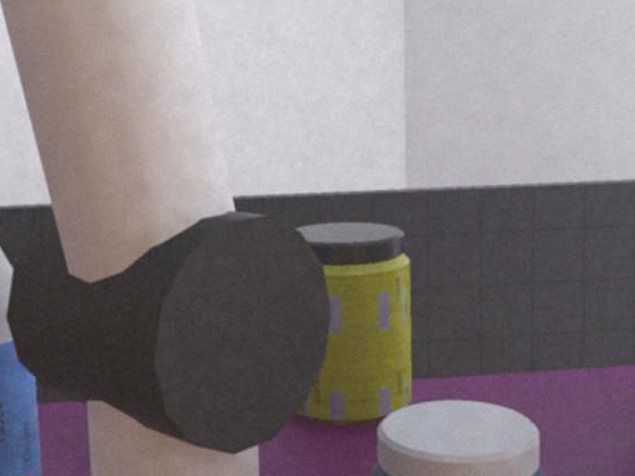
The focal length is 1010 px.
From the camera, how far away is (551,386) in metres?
0.727

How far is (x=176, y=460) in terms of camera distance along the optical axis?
1.274 feet

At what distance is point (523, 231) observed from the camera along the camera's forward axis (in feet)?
3.259

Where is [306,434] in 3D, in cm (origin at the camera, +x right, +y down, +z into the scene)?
(-0.7, 12.5, 64.9)

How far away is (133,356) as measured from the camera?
35.6 centimetres

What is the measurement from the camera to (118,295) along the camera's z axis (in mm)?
365

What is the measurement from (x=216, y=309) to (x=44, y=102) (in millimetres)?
95

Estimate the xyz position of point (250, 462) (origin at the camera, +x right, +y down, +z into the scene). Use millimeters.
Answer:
(-27, 91, 413)

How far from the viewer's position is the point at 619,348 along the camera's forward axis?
3.371 ft

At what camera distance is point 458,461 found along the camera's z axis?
0.366 meters

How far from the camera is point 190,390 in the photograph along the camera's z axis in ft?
1.186

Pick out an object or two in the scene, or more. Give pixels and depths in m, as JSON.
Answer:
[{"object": "jar", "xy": [458, 474], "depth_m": 0.366}]
